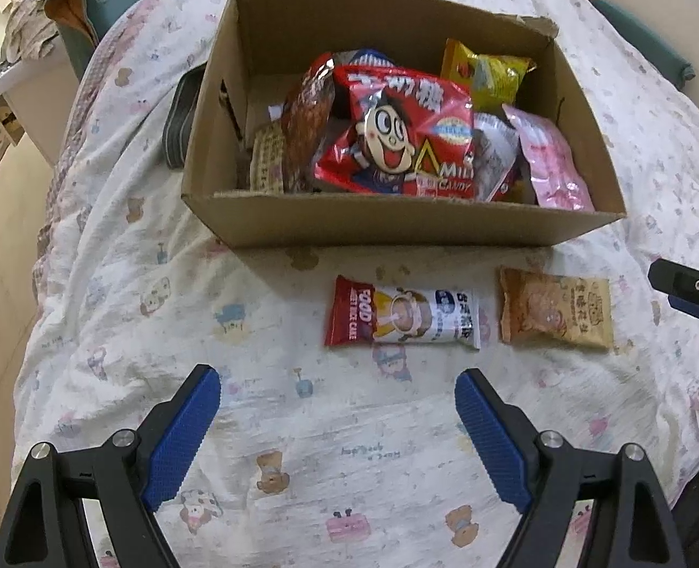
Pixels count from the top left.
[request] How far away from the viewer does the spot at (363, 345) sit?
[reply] The depth is 198 millimeters.
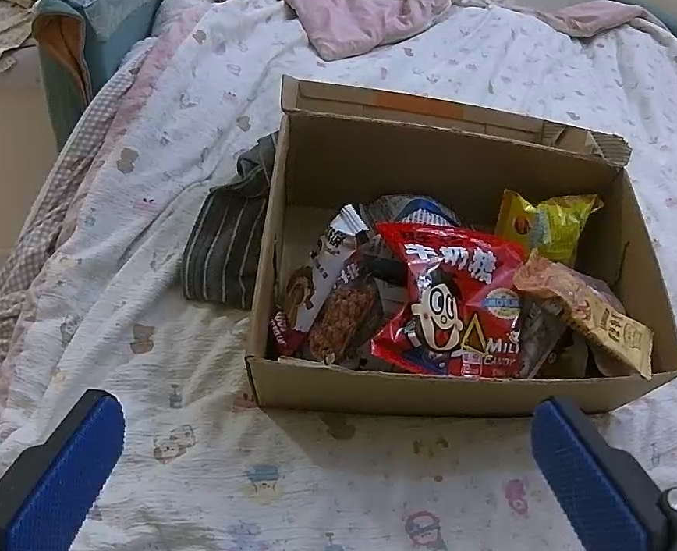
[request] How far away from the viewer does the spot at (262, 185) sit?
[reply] The depth is 394 millimeters.
